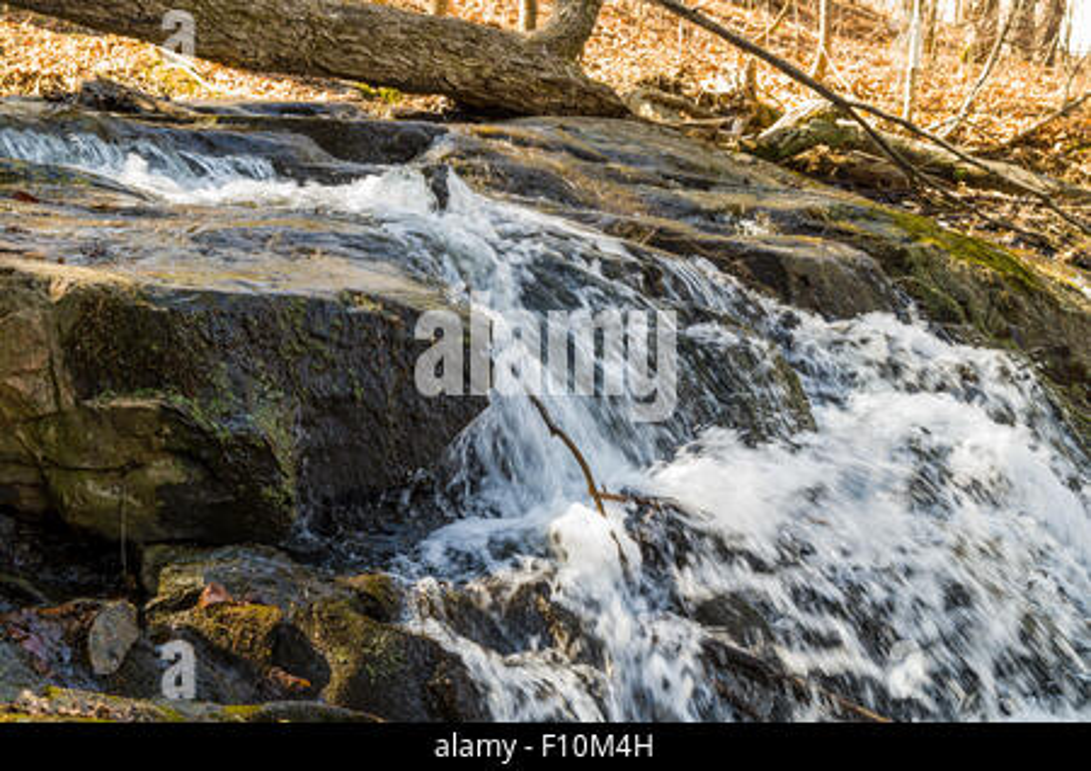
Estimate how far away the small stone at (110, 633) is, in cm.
272.5
